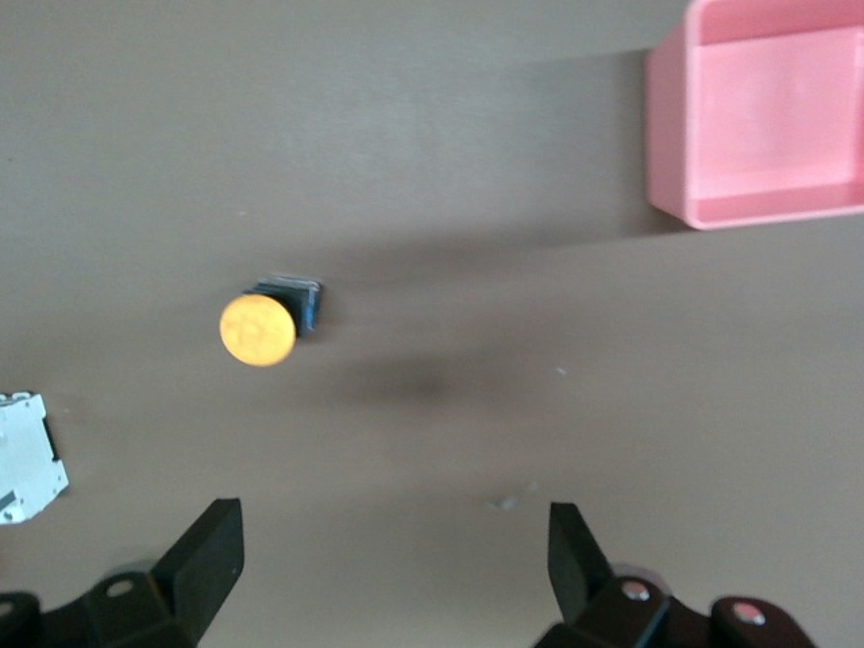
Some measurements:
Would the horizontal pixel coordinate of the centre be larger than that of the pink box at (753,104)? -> No.
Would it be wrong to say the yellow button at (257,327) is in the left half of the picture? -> No.
